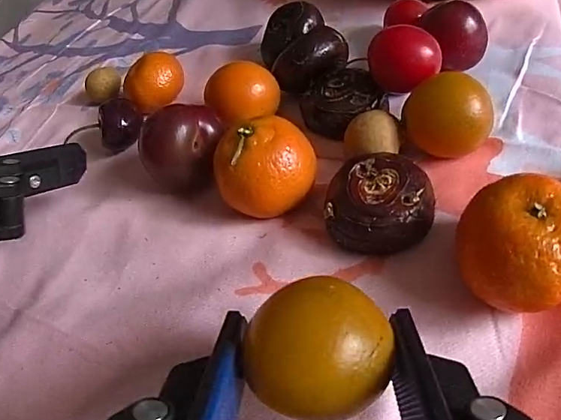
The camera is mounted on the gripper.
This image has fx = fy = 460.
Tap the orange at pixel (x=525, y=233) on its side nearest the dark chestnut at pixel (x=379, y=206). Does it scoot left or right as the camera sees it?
right
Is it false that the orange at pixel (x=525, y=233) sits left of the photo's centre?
yes
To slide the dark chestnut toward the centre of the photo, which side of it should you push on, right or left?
right
